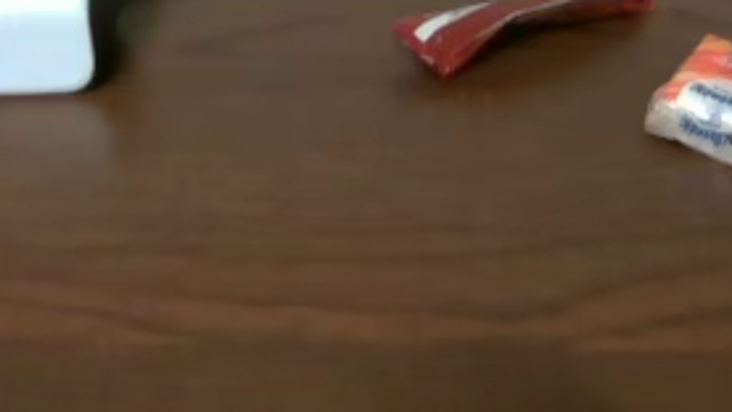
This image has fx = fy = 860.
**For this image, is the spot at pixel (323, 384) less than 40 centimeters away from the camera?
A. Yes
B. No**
A

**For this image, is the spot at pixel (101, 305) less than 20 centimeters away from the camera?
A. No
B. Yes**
A

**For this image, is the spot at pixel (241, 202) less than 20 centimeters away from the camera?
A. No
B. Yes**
A

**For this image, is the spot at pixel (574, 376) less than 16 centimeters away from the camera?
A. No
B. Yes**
A

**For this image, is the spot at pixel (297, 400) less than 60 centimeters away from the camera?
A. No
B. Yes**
B

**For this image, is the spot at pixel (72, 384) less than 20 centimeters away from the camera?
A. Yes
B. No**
B

